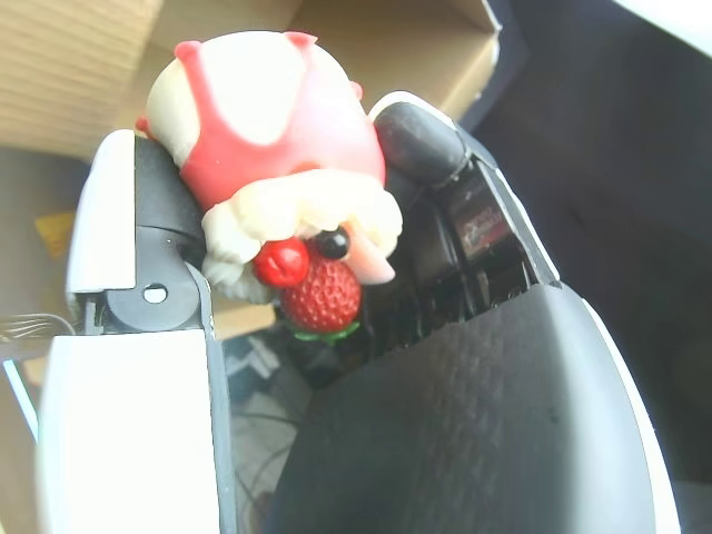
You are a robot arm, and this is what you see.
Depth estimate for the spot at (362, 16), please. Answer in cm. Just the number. 26.2
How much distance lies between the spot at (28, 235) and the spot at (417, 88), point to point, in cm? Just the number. 32.2
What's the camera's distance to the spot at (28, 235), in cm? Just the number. 28.6
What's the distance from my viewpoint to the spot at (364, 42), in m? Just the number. 0.263
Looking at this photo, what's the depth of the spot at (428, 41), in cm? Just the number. 24.0
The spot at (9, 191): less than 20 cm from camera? no
